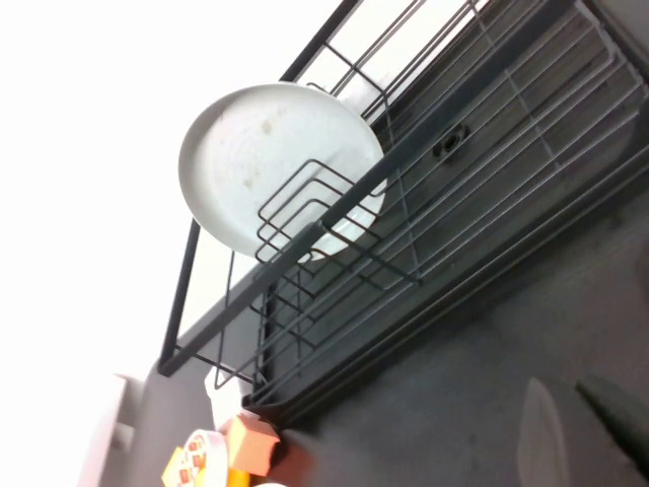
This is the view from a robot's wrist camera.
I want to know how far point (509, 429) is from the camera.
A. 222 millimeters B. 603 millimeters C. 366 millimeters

C

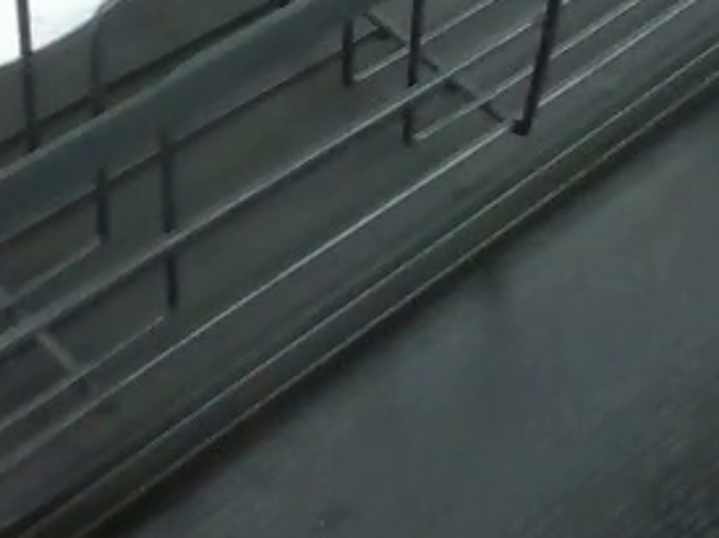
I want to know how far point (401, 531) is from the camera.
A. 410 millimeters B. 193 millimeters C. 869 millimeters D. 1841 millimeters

A

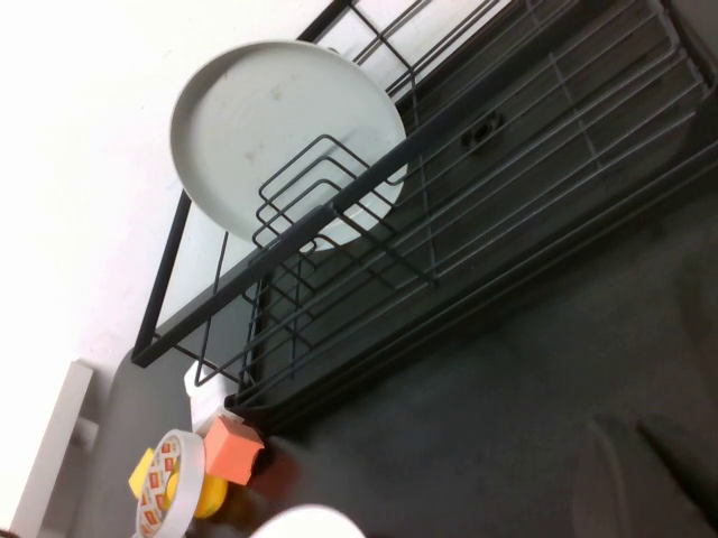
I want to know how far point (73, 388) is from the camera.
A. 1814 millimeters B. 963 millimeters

B

